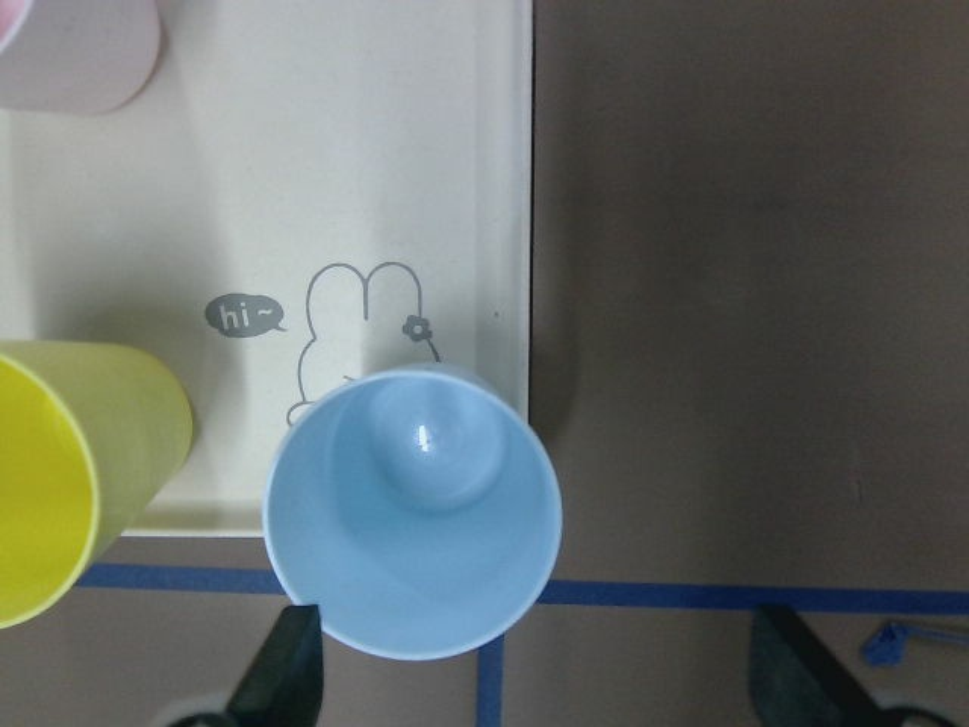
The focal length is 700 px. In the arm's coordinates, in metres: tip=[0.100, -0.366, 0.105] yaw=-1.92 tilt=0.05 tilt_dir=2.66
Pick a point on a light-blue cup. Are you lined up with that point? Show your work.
Light-blue cup: pixel (412, 514)
Going straight down, the gripper lands at: (536, 572)
Error right in the image ~ -0.039 m
Error up in the image ~ -0.008 m, after correcting for the viewing angle (in raw pixels, the point is above the landing spot)
Image right, in the arm's axes = (cos(yaw), sin(yaw)) = (cos(-1.92), sin(-1.92)) = (-0.342, -0.940)
Image up, in the arm's axes = (-sin(yaw), cos(yaw)) = (0.940, -0.342)
Move = error right * image right + error up * image up = -0.039 * (-0.342, -0.940) + (-0.008) * (0.940, -0.342) = (0.006, 0.039) m
Target = tip + move = (0.100, -0.366) + (0.006, 0.039) = (0.106, -0.327) m
Distance to move = sqrt(0.006**2 + 0.039**2) = 0.039 m
Lined up (within 0.02 m)? 0.039 >= 0.02, so no
